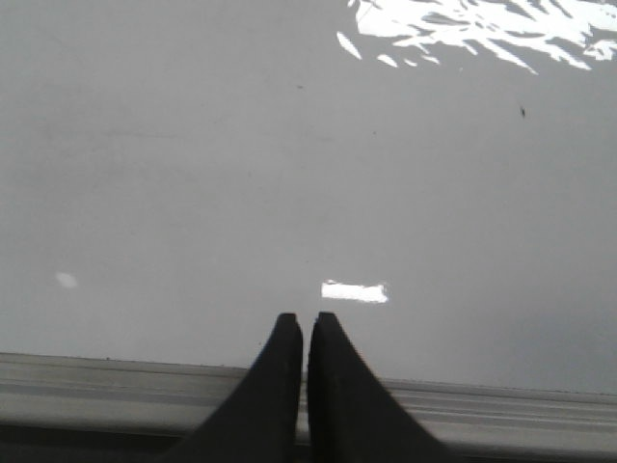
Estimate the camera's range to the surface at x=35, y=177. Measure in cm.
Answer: 16.3
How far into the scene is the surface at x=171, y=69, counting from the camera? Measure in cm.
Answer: 16.7
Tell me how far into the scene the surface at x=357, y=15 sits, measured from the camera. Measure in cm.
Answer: 17.2
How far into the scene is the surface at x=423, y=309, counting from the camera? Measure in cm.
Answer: 16.4
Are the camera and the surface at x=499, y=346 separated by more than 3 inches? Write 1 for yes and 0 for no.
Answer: 1
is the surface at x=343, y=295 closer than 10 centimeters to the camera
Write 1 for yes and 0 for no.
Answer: 0
